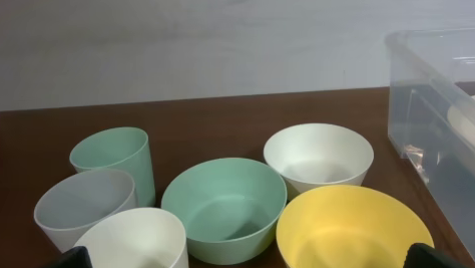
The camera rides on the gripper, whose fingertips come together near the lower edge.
For the fingers to line up with the yellow bowl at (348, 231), the hand should shift 93 millimetres right.
Along the tool axis, the white cup at (94, 195) sits beyond the tool tip by 178 millimetres.
Depth-wise, along the approach, the yellow bowl lies in front of the fingers by 176 millimetres.
Centering the tool tip on the white cup at (94, 195) calls for a sideways translation of 146 millimetres left.
